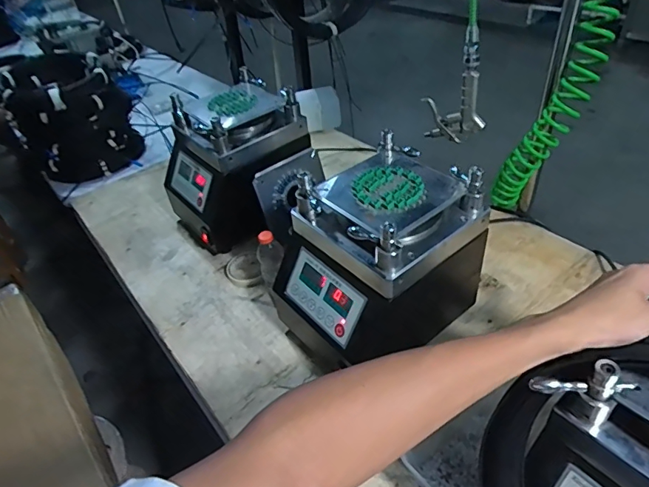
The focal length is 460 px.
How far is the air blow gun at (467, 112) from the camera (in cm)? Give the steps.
Opposite edges: (464, 72), (463, 139)
Real size ≈ 10.7 cm
Apparent size = √((464 − 463)² + (139 − 72)²) = 67 px
Distance = focal length × real size / apparent size = 460 × 10.7 / 67 = 73.5 cm
